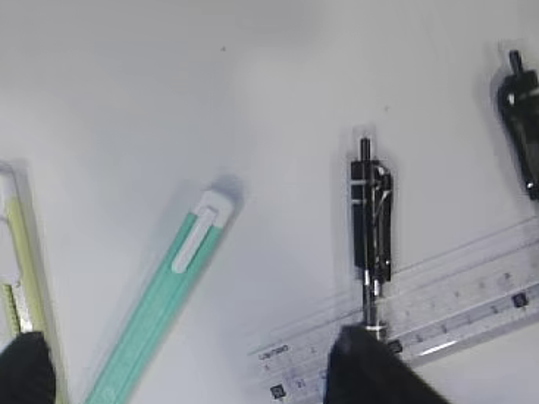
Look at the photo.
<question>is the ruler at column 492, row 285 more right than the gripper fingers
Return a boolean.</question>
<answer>True</answer>
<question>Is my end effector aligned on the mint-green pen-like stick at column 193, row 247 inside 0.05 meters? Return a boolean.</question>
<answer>False</answer>
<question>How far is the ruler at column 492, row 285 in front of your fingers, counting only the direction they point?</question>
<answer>0.136 meters</answer>
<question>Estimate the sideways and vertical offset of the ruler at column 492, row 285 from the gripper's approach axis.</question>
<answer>0.120 meters to the right, 0.072 meters down</answer>
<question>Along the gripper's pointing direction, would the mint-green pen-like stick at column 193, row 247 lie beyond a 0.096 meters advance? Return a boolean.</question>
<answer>True</answer>
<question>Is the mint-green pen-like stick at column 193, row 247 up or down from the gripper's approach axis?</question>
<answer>Down</answer>
